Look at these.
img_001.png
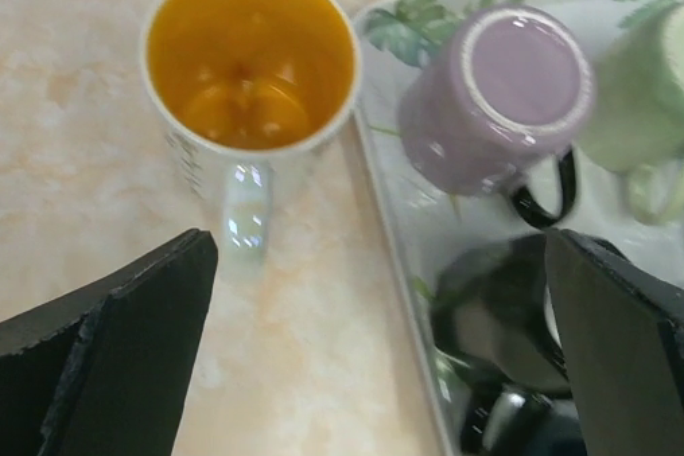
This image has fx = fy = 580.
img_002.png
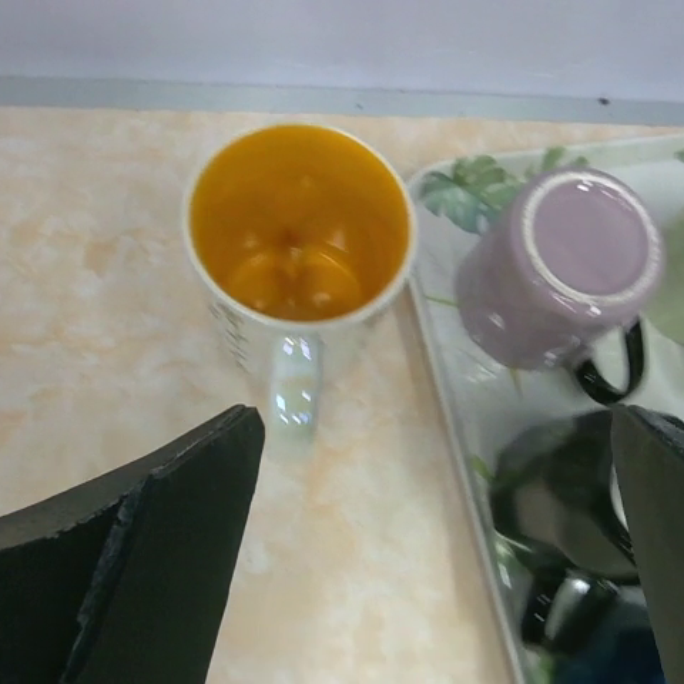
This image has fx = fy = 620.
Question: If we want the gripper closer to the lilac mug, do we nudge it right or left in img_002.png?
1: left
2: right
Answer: 2

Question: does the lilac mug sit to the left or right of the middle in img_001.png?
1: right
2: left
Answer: 1

